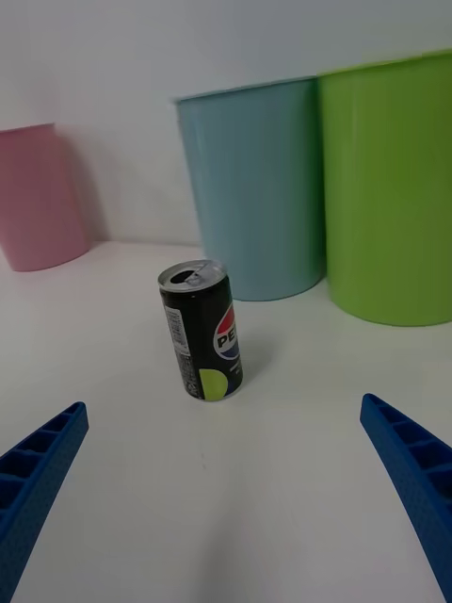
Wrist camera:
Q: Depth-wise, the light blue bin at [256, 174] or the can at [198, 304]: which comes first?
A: can
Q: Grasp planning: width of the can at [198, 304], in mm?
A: 48
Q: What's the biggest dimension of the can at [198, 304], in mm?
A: 113
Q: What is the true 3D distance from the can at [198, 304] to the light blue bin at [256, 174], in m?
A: 0.173
